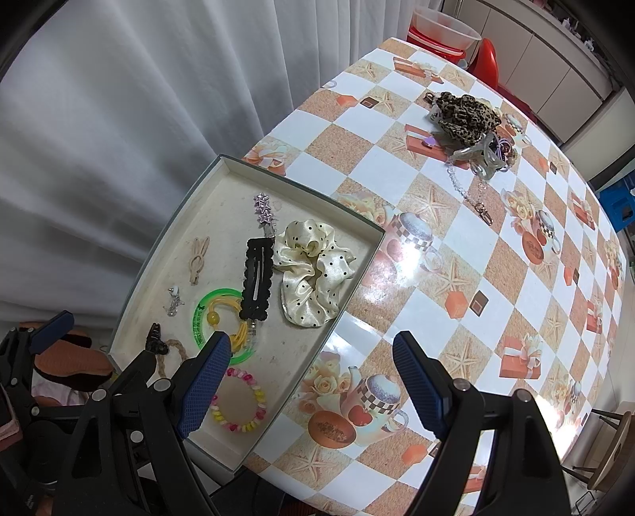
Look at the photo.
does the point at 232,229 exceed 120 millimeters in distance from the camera Yes
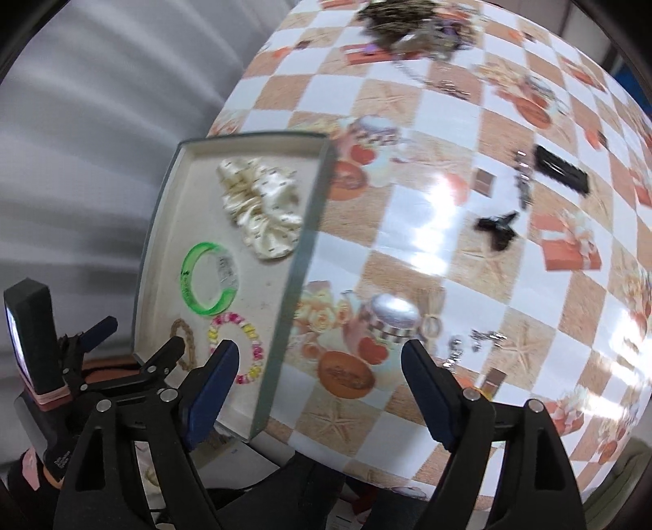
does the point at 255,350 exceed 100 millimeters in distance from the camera Yes
